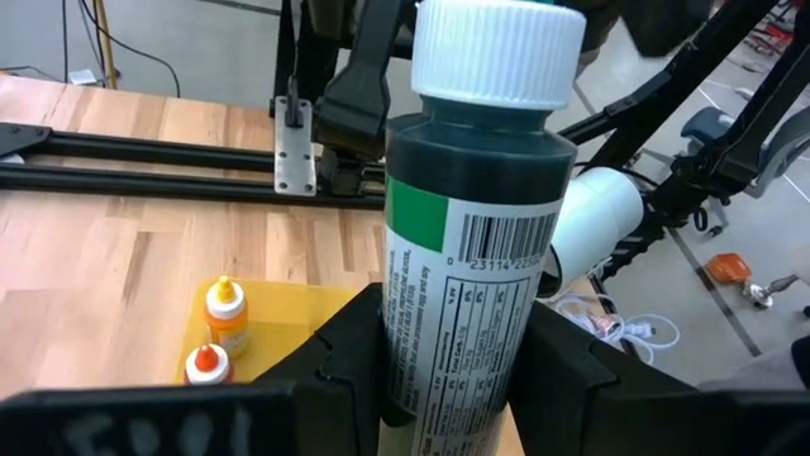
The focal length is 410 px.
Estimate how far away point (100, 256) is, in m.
0.407
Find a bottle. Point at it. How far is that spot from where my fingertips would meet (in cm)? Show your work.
Where the fingertips would meet: pixel (446, 303), depth ≈ 11.0 cm
Bottle: pixel (476, 162), depth ≈ 6.0 cm
Forward = object depth - fingertip depth = 6.0 - 11.0 = -5.0 cm
Right of the fingertips ≈ 0.0 cm
Down from the fingertips ≈ -2.9 cm
Total distance = √(forward² + right² + down²) = √((-5.0)² + 0.0² + (-2.9)²) = 5.8 cm
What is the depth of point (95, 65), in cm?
165.8
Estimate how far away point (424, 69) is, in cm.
6.2
